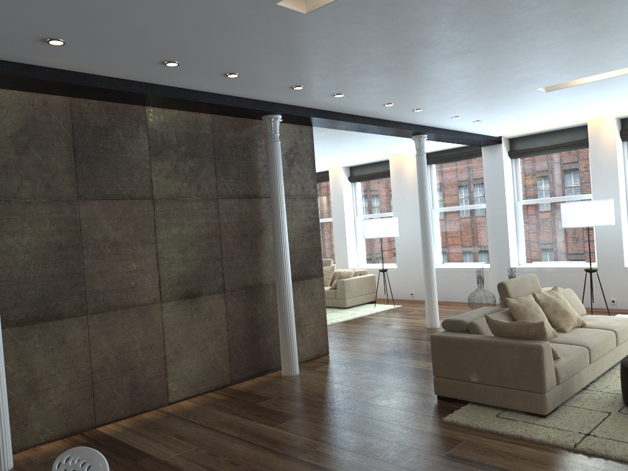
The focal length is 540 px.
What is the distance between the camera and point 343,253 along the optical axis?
41.0 ft

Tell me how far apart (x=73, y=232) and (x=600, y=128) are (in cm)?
781

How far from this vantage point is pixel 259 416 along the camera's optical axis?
188 inches

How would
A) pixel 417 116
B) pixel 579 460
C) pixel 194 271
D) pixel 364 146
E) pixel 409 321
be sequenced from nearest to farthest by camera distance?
pixel 579 460, pixel 194 271, pixel 417 116, pixel 409 321, pixel 364 146

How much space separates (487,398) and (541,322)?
30.6 inches

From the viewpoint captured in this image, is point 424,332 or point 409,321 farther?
point 409,321

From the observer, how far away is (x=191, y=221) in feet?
18.2

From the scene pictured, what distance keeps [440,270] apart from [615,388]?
19.7ft

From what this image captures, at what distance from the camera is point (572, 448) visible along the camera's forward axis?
3.64 m

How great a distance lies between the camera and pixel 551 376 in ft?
13.9

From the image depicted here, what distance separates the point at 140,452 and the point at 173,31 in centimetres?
309

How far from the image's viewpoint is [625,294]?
8.44 metres

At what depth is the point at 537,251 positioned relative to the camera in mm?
9701

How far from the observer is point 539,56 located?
486cm

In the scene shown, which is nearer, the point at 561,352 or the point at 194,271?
the point at 561,352

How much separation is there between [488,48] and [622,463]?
3227mm

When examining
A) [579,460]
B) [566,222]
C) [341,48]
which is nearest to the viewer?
[579,460]

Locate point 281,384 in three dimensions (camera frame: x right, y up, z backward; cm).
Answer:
(-35, -157, -573)

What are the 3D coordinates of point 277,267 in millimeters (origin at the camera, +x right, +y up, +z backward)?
(-405, -358, -6042)

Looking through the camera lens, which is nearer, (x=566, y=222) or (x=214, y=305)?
(x=214, y=305)

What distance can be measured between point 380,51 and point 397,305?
6.83m

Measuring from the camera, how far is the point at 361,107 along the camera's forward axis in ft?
21.1

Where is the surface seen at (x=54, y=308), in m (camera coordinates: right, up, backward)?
(-2.17, -0.61, -4.56)
